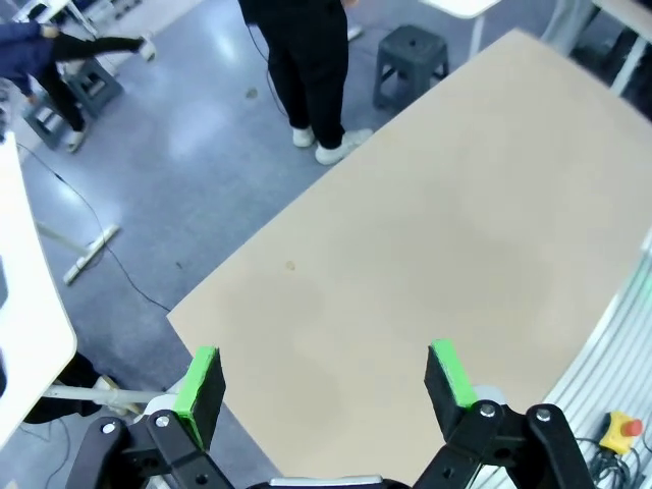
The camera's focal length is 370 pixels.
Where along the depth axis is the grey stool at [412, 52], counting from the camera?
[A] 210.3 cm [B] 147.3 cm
[B] 147.3 cm
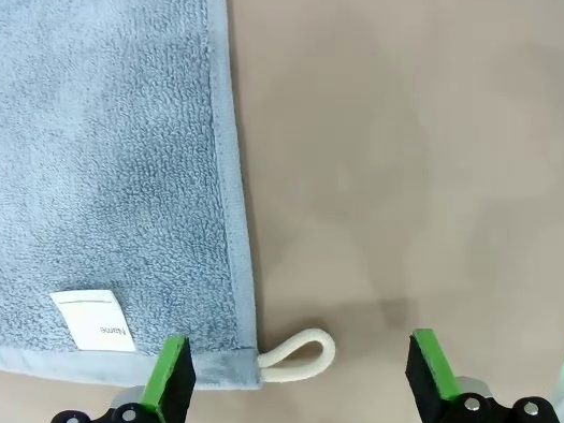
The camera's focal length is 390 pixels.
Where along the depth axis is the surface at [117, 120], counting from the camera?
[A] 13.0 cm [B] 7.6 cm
[A] 13.0 cm
